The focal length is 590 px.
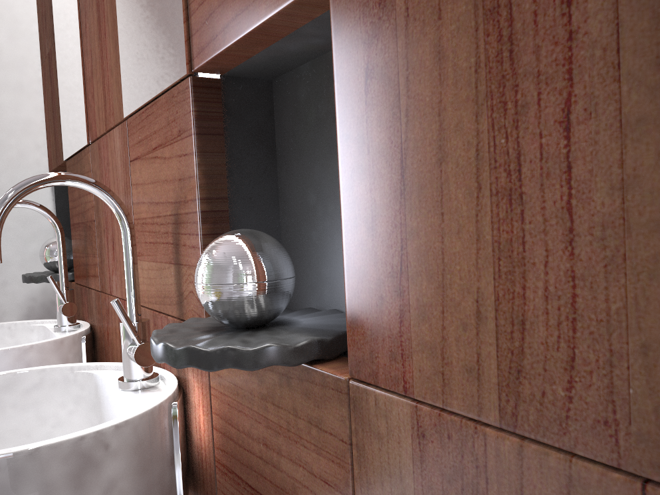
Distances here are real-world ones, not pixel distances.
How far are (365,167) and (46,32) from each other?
1552 mm

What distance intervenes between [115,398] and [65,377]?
170 mm

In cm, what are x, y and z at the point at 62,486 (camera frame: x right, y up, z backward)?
(-28, -25, -62)

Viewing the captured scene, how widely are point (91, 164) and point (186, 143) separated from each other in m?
0.61

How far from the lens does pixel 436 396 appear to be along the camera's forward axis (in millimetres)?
391

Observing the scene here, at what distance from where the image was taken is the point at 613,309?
281 millimetres

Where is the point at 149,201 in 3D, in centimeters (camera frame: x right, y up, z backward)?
(-28, 7, -92)

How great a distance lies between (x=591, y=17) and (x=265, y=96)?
1.84 feet

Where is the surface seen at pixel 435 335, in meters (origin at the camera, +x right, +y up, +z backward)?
(0.07, -0.06, -0.39)

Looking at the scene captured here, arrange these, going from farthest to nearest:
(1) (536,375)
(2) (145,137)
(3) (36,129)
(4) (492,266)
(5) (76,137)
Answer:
(3) (36,129) → (5) (76,137) → (2) (145,137) → (4) (492,266) → (1) (536,375)

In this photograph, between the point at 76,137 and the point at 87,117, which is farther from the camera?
the point at 76,137

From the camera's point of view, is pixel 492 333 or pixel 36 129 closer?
pixel 492 333

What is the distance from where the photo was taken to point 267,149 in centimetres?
79

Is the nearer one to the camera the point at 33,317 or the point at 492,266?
the point at 492,266

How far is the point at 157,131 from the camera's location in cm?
86

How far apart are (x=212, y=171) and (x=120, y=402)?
1.15ft

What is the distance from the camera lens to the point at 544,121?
1.00ft

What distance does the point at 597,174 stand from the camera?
28 cm

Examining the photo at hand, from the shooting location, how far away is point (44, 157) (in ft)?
5.86

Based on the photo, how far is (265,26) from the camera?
1.89 feet

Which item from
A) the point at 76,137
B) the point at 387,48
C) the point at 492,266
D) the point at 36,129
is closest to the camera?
the point at 492,266

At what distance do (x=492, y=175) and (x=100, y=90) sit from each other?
1.00 metres

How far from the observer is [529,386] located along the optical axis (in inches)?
12.8
